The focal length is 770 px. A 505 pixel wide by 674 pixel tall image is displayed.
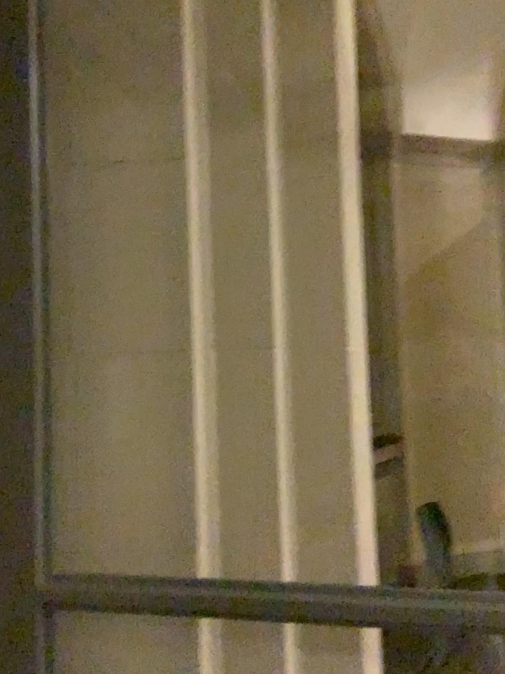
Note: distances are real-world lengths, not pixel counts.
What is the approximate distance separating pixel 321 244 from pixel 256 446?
625mm

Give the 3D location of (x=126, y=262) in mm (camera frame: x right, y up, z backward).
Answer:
(-335, 199, -2028)

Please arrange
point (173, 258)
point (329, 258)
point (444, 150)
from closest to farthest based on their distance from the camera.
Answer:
point (444, 150), point (173, 258), point (329, 258)

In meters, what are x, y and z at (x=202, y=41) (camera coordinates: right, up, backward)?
(-0.14, 0.81, -2.07)

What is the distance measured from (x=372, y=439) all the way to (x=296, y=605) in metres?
0.60

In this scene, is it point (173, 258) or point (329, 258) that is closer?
point (173, 258)

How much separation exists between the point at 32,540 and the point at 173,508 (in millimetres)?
357

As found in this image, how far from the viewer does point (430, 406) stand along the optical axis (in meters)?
1.64

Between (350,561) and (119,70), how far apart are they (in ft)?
4.95

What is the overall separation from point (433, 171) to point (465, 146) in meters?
0.08

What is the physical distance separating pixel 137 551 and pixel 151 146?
106 cm

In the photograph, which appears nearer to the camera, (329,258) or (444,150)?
(444,150)

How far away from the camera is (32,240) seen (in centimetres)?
189

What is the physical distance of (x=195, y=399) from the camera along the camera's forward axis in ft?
6.62

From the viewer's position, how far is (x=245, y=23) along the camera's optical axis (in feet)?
7.10

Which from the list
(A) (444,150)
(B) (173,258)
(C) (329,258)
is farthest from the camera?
(C) (329,258)

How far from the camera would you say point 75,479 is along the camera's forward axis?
1.98m

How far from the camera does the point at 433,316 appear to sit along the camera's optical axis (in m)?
1.65

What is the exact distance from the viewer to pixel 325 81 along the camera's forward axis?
226 cm

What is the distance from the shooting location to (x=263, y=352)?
2.12 metres

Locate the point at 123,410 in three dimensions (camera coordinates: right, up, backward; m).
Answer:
(-0.34, -0.19, -2.03)

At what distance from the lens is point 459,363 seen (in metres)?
1.63
